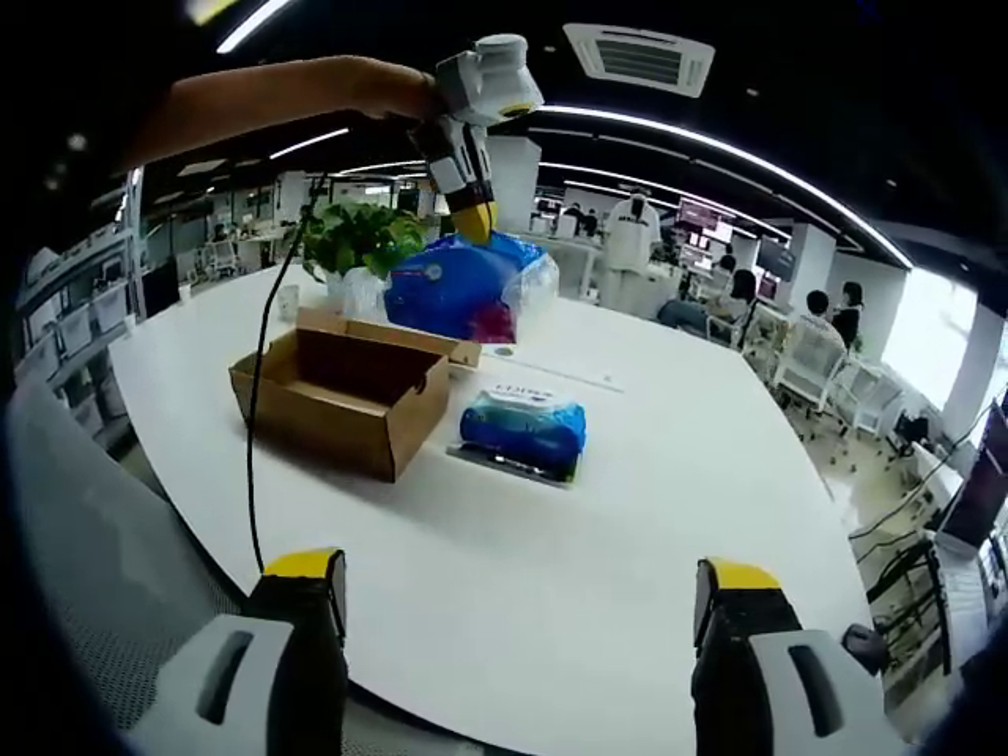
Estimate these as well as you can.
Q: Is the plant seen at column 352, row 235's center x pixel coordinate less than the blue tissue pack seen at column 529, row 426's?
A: Yes
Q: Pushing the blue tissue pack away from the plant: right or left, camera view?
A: Right
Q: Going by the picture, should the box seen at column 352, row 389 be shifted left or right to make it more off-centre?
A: Left
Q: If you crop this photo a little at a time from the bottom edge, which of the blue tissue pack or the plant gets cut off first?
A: The blue tissue pack
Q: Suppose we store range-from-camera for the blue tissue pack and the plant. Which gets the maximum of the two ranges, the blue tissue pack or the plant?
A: The plant
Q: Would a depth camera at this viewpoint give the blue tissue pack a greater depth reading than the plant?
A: No
